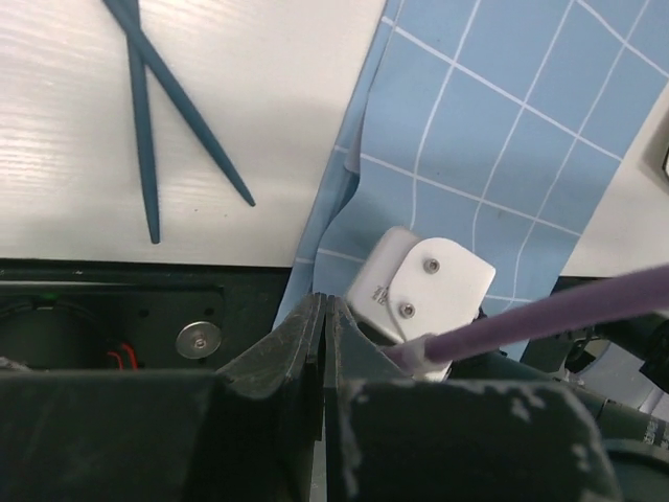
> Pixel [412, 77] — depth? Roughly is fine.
28 cm.
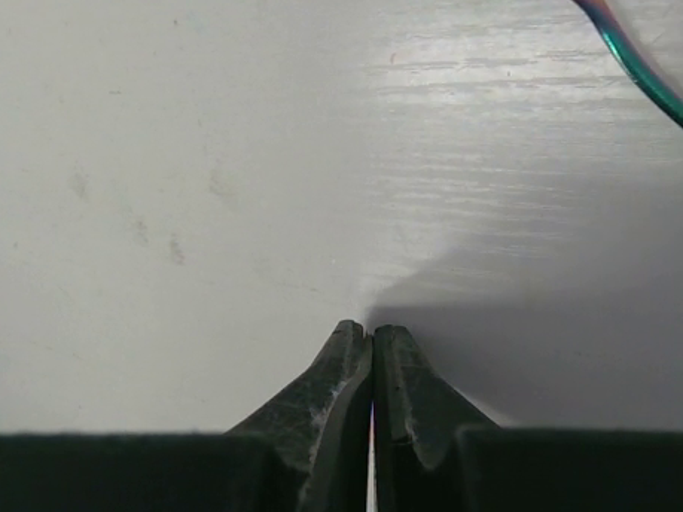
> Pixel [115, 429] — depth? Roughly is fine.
24 cm.
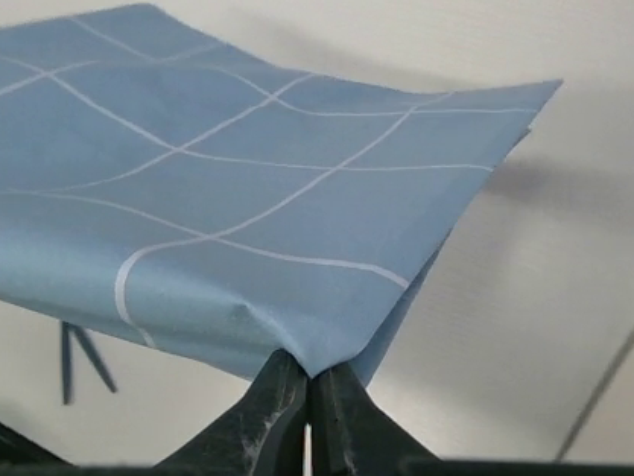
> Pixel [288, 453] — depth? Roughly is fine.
8 cm.
